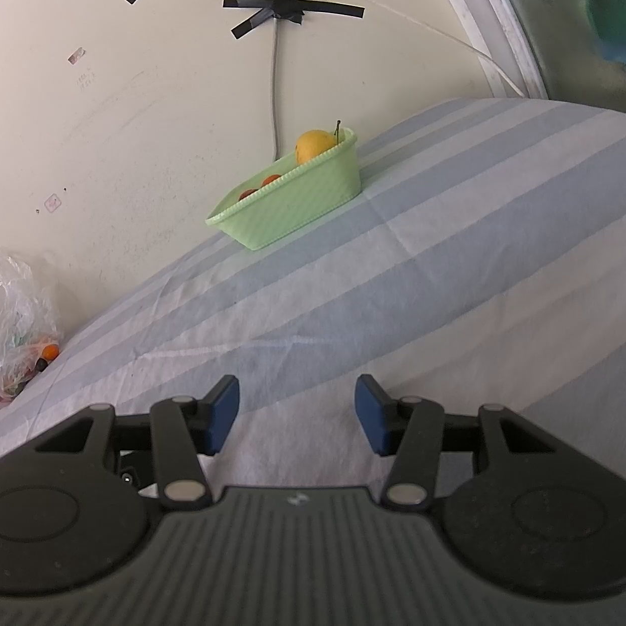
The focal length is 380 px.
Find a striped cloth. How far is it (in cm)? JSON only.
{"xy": [518, 254], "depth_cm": 16.7}
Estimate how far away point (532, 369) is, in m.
0.120
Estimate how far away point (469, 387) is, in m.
0.132
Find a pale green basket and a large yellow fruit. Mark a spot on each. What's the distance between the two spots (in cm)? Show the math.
Pale green basket: pixel (314, 188), depth ≈ 33.3 cm
Large yellow fruit: pixel (314, 142), depth ≈ 40.2 cm
Gap across the image ≈ 7.7 cm
Depth gap = 40.2 - 33.3 = 6.9 cm
Straight-line distance = sqrt(gap across the image^2 + depth gap^2) = sqrt(7.7^2 + 6.9^2) = 10.3 cm
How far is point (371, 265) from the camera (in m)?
0.236
